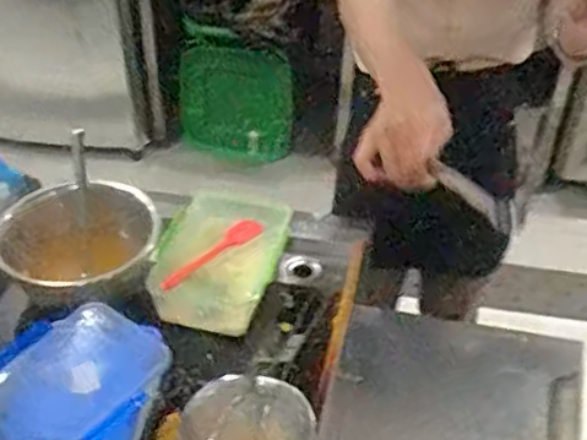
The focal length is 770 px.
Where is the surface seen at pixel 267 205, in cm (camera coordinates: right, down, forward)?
(-4.3, -2.3, 125.2)

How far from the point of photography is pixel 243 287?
112.3 cm

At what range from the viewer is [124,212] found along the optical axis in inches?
48.11

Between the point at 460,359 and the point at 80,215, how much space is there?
0.695m

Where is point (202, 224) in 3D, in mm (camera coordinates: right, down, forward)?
(-143, 8, 1200)

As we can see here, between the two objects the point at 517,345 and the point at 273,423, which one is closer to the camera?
the point at 273,423

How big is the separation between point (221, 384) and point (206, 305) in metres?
0.166

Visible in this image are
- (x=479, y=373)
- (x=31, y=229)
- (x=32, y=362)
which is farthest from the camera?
(x=479, y=373)

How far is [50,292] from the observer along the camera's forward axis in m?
1.084

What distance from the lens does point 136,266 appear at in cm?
113.0

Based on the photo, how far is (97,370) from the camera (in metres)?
0.944

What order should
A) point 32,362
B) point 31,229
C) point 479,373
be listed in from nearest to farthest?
point 32,362
point 31,229
point 479,373

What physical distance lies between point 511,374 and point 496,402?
0.179ft

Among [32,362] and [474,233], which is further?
[474,233]

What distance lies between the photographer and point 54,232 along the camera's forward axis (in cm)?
120.7

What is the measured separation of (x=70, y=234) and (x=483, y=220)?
66.3cm

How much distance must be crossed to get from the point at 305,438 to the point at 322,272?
358 mm

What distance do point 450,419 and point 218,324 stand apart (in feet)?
1.508

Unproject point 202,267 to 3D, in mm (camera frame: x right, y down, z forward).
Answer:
(-135, 71, 1130)

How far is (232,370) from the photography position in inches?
39.77

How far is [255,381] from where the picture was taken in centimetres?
99.1

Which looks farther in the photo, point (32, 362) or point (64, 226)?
point (64, 226)

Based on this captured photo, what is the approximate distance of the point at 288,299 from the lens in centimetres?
114.5
